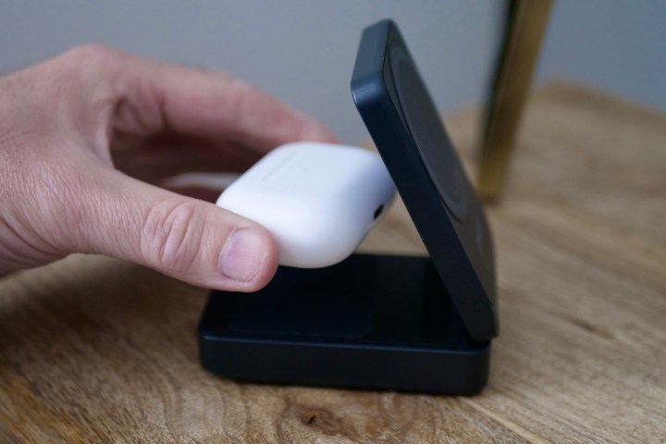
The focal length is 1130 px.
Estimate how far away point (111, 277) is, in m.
0.383
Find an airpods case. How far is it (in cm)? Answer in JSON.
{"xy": [313, 200], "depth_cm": 30.6}
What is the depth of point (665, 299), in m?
0.378
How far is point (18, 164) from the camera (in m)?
0.328
